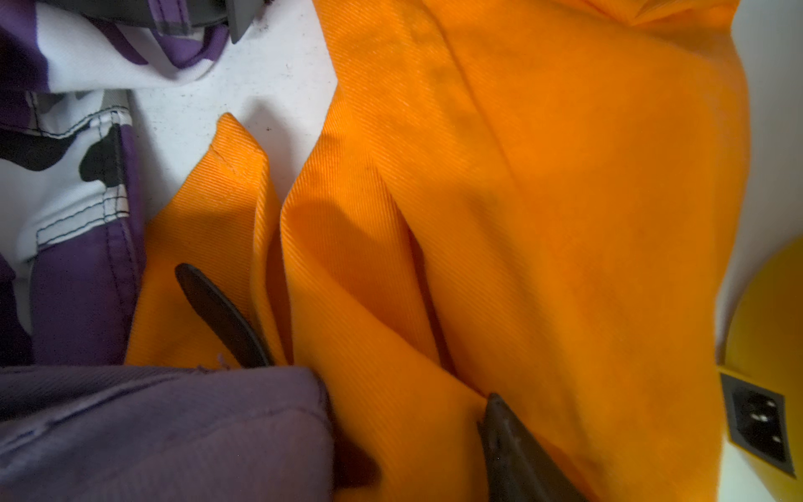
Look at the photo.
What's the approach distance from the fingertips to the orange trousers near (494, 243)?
Roughly 0.02 m.

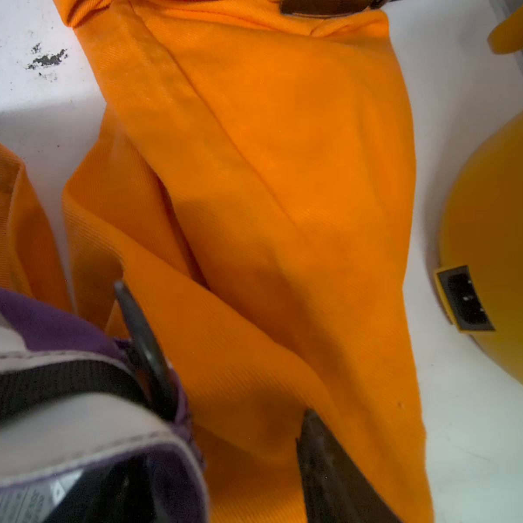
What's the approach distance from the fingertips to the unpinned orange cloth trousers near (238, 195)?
Roughly 0.07 m.

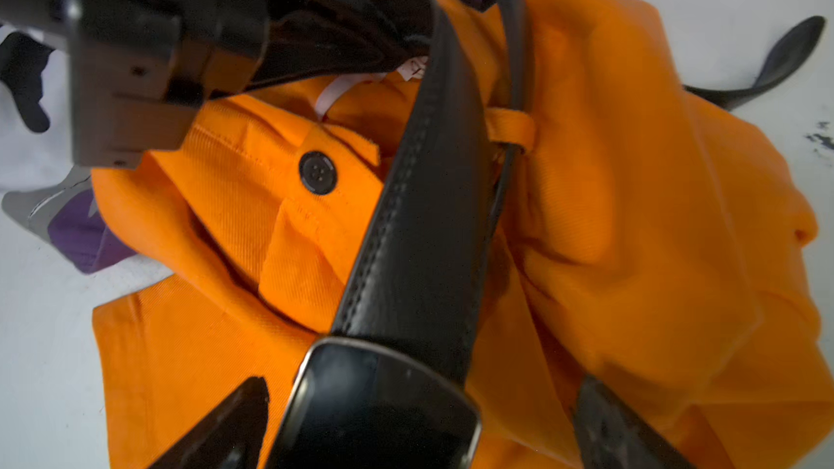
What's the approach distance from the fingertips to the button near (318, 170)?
Roughly 0.07 m.

